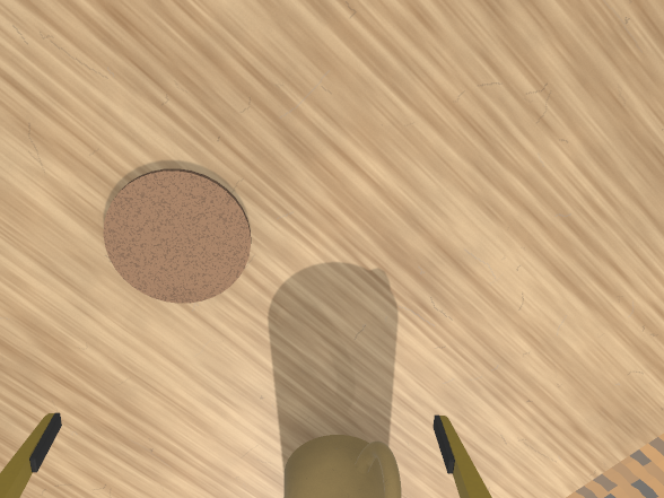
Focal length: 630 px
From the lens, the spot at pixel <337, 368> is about 41.7 centimeters away.
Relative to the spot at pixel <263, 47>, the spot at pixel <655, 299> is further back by 8.3 centimeters.
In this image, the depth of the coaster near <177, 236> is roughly 36.4 centimeters.
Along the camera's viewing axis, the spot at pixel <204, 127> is 34.1 centimeters out.
